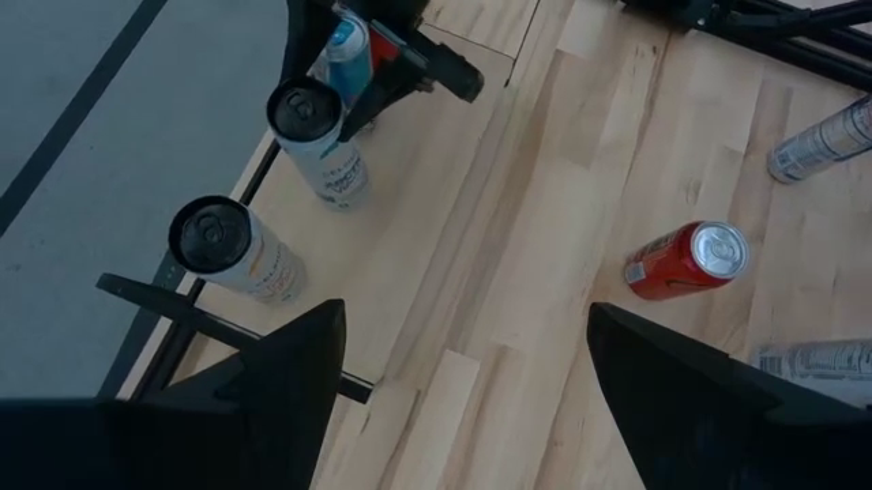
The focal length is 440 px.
Operator: What lateral direction in this image must the white can at (225, 247) travel to become aligned with the gripper?
(a) right
(b) left
Robot: (a) right
Operator: State whether the blue can at (349, 59) appears to the right or left of the fingertips in the image.
(a) left
(b) right
Robot: (a) left
Operator: To get the blue can at (349, 59) onto the white can at (225, 247), is the required image direction down or up?
(a) down
(b) up
Robot: (a) down
Operator: Is 0.12 metres forward too far, in the sense that the gripper's fingertips would go past the blue can at (349, 59)?
(a) Yes
(b) No
Robot: (b) No
Operator: Is 0.4 metres of forward travel too little to carry the fingertips to the point where they line up with the white can at (225, 247)?
(a) Yes
(b) No
Robot: (b) No
